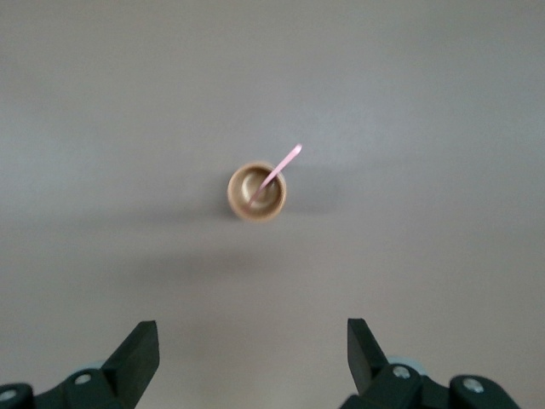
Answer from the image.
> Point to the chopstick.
<276, 171>
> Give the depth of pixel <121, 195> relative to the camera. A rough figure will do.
approx. 58 cm
